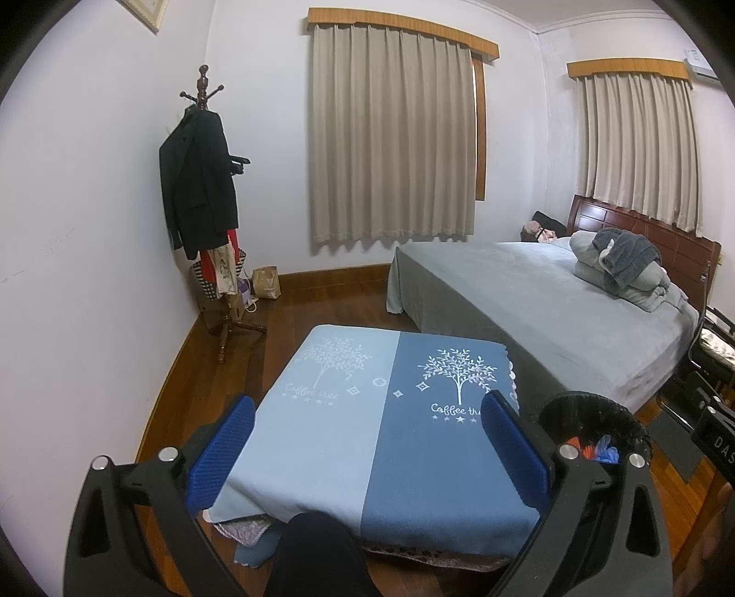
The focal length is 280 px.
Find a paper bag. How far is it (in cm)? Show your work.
Location: (266, 287)
Opposite edges: (262, 267), (268, 298)
Apparent size = √((268 - 262)² + (298 - 267)²) = 32 px
Actual size ≈ 27.1 cm
Distance = focal length · actual size / apparent size = 280 · 27.1 / 32 = 237.1 cm
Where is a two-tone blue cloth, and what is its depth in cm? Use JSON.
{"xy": [368, 432], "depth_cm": 52.9}
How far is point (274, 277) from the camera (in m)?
2.287
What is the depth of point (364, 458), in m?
0.472
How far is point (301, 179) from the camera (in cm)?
209.2
